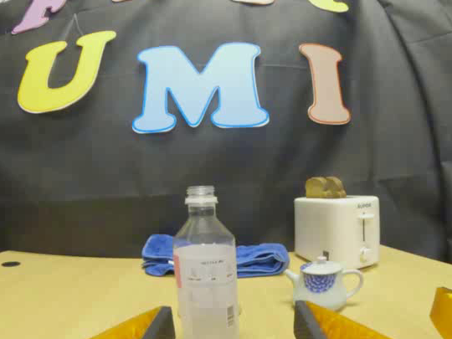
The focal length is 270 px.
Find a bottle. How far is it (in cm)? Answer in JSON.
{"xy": [205, 244], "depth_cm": 25.2}
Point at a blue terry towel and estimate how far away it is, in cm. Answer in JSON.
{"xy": [264, 257], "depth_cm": 57.6}
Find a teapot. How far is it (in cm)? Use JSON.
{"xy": [316, 282], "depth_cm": 34.1}
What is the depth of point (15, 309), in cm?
30.6
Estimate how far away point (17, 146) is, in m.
0.657
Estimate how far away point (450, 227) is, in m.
0.587
